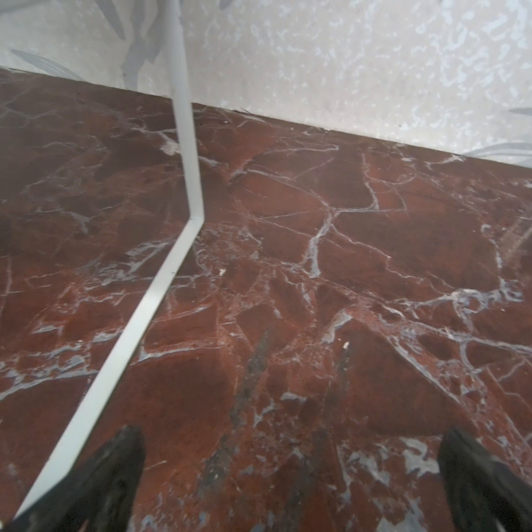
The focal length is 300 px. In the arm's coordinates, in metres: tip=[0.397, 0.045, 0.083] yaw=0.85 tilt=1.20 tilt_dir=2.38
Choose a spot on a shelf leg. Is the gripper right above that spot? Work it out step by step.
Shelf leg: pixel (185, 138)
Going straight down, the gripper lands at: (268, 482)
Offset right in the picture ≈ -0.065 m
Offset up in the picture ≈ 0.168 m
Picture right, in the arm's axes = (cos(yaw), sin(yaw)) = (cos(0.85), sin(0.85)) = (0.660, 0.751)
Picture up, in the arm's axes = (-sin(yaw), cos(yaw)) = (-0.751, 0.660)
Move = offset right × picture right + offset up × picture up = -0.065 × (0.660, 0.751) + 0.168 × (-0.751, 0.660) = (-0.169, 0.062) m
Target = tip + move = (0.397, 0.045) + (-0.169, 0.062) = (0.228, 0.107) m
Distance to move = √((-0.169)² + 0.062²) = 0.180 m
Lined up (within 0.02 m)? 0.180 ≥ 0.02, so no
